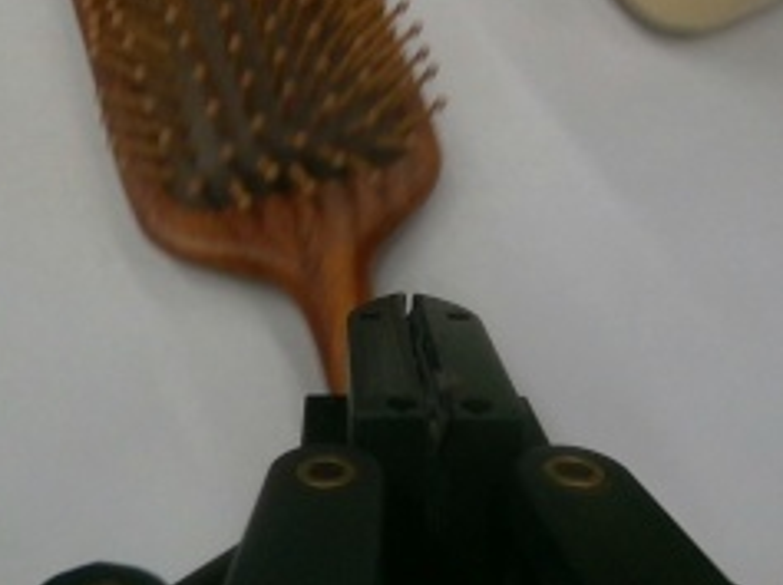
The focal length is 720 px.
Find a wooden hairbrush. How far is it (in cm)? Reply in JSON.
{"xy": [256, 61], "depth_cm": 18.1}
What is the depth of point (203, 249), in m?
0.173
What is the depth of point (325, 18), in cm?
18.7
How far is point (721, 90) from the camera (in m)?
0.226
